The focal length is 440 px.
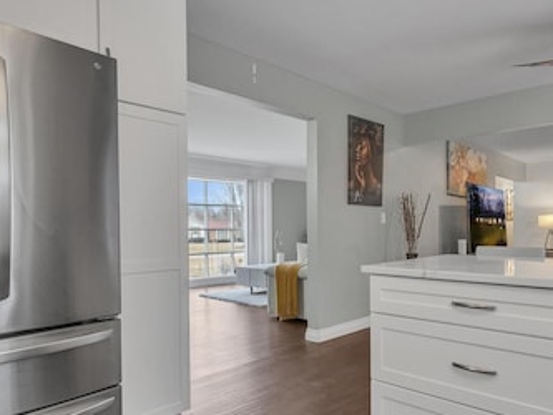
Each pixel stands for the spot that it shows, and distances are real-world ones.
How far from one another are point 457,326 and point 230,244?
25.9ft

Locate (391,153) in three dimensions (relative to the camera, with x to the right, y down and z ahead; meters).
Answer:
(1.36, -0.62, 5.13)

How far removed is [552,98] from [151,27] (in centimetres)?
378

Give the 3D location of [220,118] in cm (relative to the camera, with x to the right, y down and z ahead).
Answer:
(-68, -107, 553)

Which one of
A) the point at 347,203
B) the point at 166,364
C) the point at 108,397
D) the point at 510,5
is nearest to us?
the point at 108,397

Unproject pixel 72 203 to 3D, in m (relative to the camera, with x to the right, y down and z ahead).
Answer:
(-0.76, -0.01, 1.69)

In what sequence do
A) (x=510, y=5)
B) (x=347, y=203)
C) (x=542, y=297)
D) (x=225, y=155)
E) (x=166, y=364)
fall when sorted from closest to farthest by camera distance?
(x=542, y=297) < (x=166, y=364) < (x=510, y=5) < (x=347, y=203) < (x=225, y=155)

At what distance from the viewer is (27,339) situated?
1.55 meters

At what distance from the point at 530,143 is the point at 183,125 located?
21.3ft

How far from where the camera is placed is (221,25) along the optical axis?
3.11m

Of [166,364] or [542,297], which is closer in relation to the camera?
[542,297]

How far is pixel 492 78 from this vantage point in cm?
408

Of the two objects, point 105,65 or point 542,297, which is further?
point 105,65

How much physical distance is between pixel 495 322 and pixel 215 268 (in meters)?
7.82

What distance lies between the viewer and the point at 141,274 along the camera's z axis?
2.15m

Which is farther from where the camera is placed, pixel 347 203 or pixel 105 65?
pixel 347 203

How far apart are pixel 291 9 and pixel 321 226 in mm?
1969

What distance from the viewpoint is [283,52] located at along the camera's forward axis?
3.53 metres

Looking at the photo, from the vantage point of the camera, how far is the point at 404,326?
1.75 metres

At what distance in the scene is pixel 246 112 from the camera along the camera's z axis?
205 inches

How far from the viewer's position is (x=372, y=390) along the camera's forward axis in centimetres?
185

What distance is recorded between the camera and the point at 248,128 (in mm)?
6041

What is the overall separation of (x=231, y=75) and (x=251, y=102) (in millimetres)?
301
